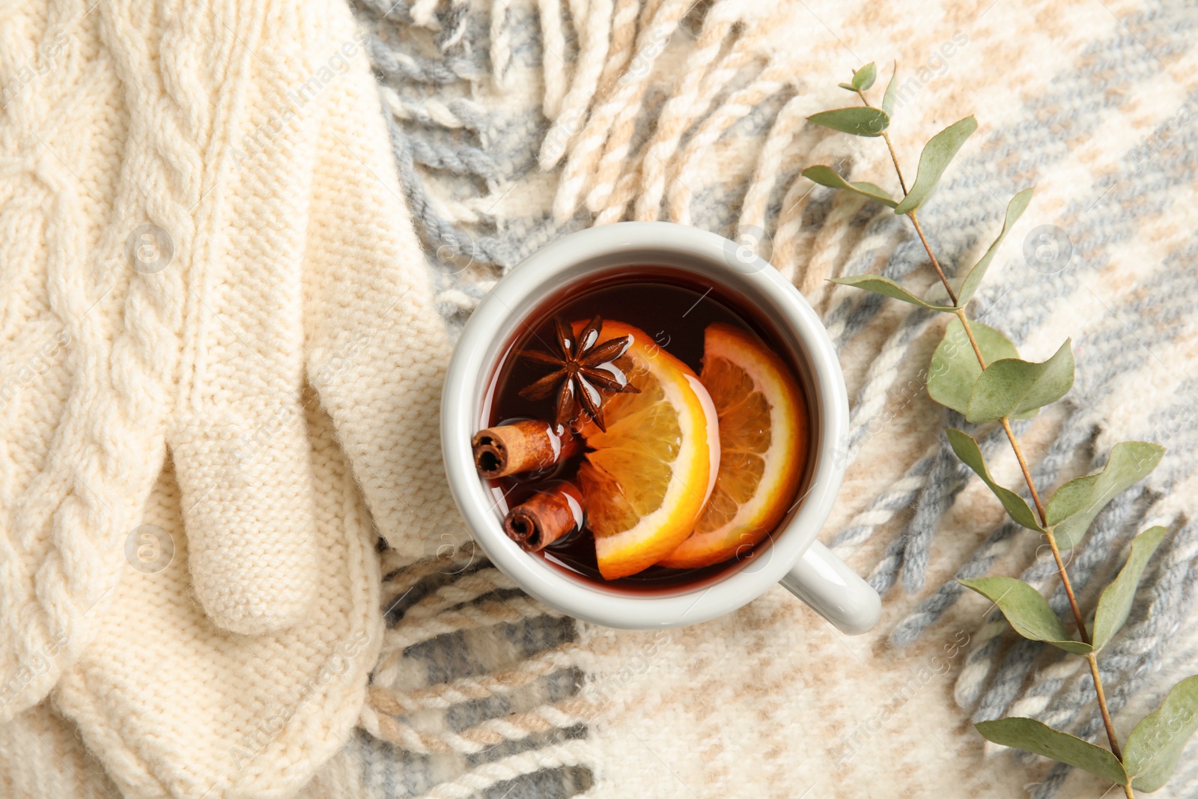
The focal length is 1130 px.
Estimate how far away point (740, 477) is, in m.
0.258
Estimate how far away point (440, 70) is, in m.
0.296
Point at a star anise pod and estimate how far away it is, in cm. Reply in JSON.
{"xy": [580, 371], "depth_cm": 26.2}
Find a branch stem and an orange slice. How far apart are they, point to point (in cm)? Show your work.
Branch stem: at (1104, 705), depth ≈ 27.5 cm
Orange slice: at (648, 457), depth ≈ 25.5 cm
Gap in the image plane ≈ 12.8 cm
Depth gap = 27.5 − 25.5 = 2.0 cm
Total distance = √(gap in the image plane² + depth gap²) = √(12.8² + 2.0²) = 13.0 cm
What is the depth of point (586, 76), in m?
0.292
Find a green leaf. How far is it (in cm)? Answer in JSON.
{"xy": [1053, 745], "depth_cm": 27.0}
